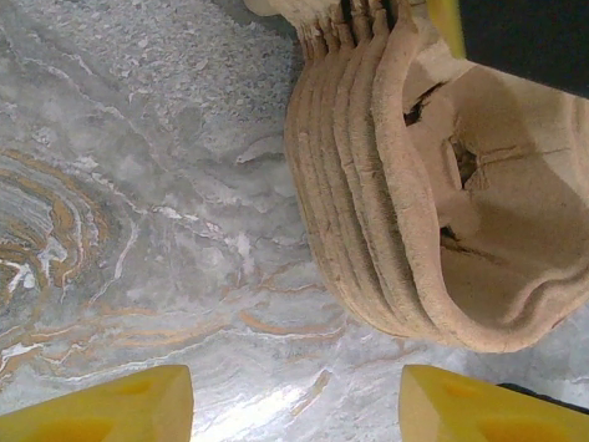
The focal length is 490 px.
What's the range from the camera to the carriers @ (x=468, y=219)? Tell me briefly.
198 millimetres or so.
Work out how far the spot at (x=76, y=62) is from the spot at (x=172, y=409). Tell me briefly.
Just about 131 millimetres.
Between the spot at (x=70, y=328) and the spot at (x=172, y=409), what's closest to the camera? Tell me briefly.
The spot at (x=172, y=409) is nearer.
Can you tell how far the spot at (x=532, y=245) is from the camera? Tell me briefly.
The camera is 180 millimetres from the spot at (x=532, y=245).
Order the spot at (x=198, y=354) and the spot at (x=313, y=155) by distance to the camera: which is closest? Tell me briefly.
It looks like the spot at (x=313, y=155) is nearer.
What depth would a depth sensor at the camera report for the spot at (x=76, y=62)? Tell me briefly.
About 164 millimetres from the camera.
Please tell me the depth of the spot at (x=44, y=263) as seen from the camera. Tell me briefly.
Roughly 159 millimetres.
